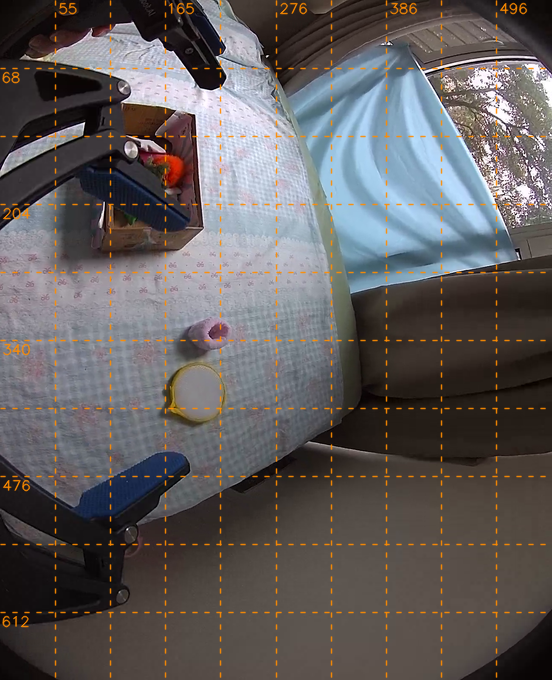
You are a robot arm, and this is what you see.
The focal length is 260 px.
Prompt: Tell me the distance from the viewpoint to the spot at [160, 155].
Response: Maybe 14.9 inches.

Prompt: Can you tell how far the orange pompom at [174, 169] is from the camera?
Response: The orange pompom at [174, 169] sits about 15.3 inches away.

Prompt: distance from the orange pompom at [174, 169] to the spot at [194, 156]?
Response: roughly 1.9 inches

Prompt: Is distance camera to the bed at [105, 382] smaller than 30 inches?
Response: Yes

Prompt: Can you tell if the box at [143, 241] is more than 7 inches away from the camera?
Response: Yes

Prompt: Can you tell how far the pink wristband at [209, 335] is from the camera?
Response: Looks like 18.8 inches.

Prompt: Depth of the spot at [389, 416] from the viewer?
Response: 29.8 inches.

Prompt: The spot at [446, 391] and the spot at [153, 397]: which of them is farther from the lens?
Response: The spot at [446, 391] lies farther out.

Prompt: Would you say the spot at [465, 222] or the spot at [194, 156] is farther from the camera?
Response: The spot at [465, 222], by depth.

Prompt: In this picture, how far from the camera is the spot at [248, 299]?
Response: Close to 22.5 inches.

